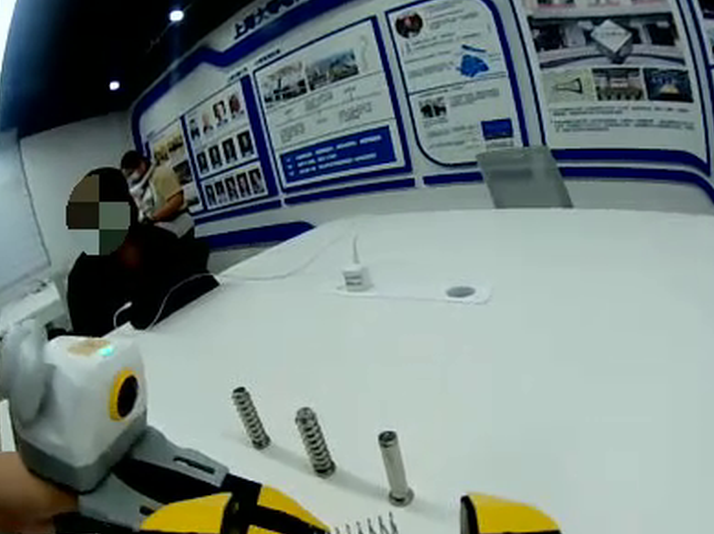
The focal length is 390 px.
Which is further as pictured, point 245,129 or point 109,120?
point 109,120

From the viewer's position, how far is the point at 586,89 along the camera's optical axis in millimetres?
1613

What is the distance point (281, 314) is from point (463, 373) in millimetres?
340

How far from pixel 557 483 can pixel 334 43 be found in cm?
273.6

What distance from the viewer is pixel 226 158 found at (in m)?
3.400

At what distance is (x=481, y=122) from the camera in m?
2.042

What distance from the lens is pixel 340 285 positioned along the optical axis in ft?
2.205

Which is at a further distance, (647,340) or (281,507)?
(647,340)

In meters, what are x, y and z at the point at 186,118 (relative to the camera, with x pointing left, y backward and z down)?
(1.733, -3.514, -1.587)

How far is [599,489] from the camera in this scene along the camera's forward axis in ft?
0.592

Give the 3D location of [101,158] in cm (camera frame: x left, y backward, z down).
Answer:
(320.4, -401.0, -149.3)

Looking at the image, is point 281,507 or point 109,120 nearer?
point 281,507

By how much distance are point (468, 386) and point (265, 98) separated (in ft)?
10.009

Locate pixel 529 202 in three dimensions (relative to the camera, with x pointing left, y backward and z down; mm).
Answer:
(-657, -1367, -261)

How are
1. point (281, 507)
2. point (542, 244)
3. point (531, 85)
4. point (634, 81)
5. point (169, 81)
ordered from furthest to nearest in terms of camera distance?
point (169, 81) → point (531, 85) → point (634, 81) → point (542, 244) → point (281, 507)

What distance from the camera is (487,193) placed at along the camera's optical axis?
7.233ft

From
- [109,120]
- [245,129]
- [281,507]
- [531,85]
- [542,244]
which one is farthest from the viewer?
[109,120]

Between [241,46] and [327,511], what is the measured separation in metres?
3.412

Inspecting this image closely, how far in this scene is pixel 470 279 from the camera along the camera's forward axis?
0.575m

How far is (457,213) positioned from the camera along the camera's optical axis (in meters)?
1.080

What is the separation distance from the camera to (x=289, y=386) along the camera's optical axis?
1.283 ft

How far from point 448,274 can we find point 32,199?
4806mm

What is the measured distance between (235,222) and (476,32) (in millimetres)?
2789
